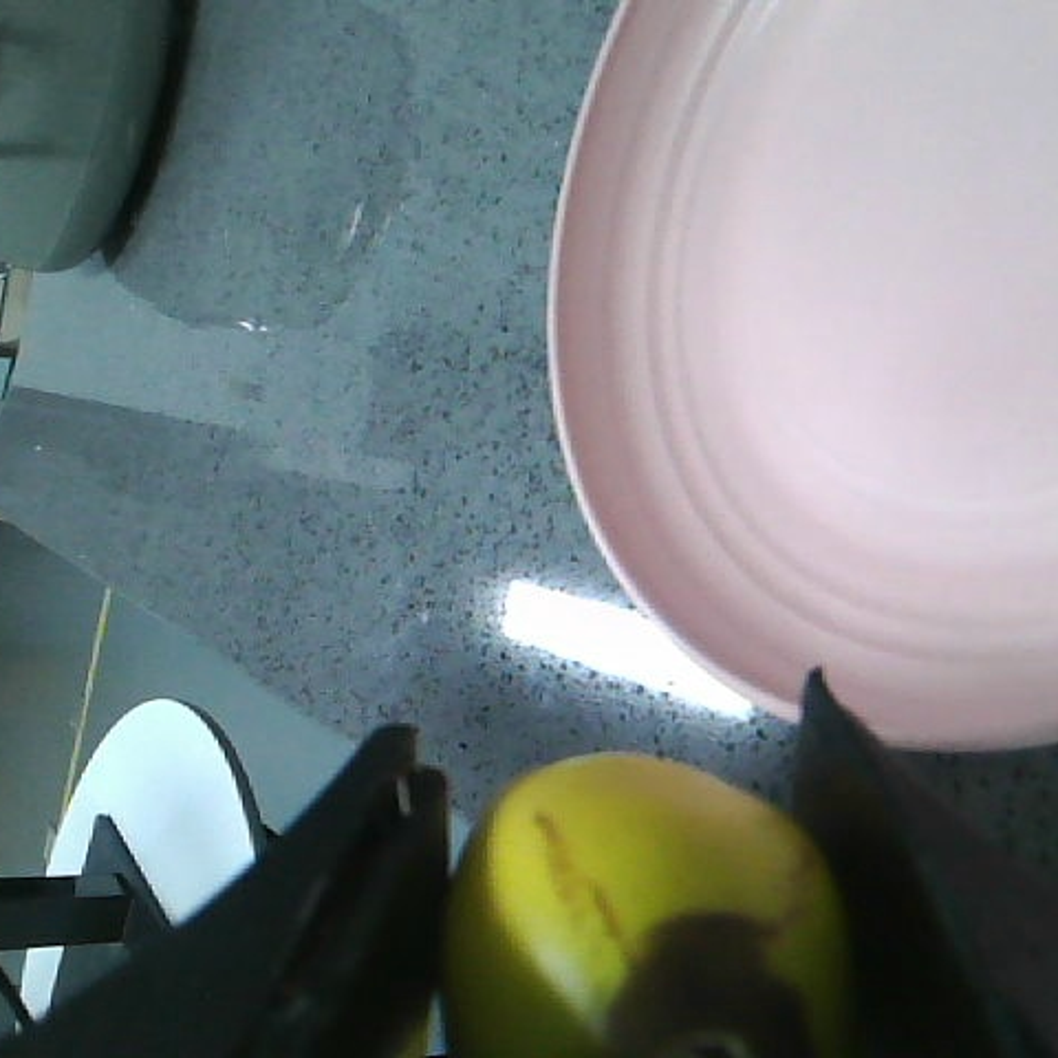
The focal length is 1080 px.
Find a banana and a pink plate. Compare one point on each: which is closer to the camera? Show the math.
Banana: pixel (642, 913), depth ≈ 7.6 cm
Pink plate: pixel (933, 285), depth ≈ 20.2 cm
Compare the depths: 7.6 < 20.2
Closer to the camera: banana
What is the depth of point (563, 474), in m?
0.286
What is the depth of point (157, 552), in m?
0.534
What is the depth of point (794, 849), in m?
0.087
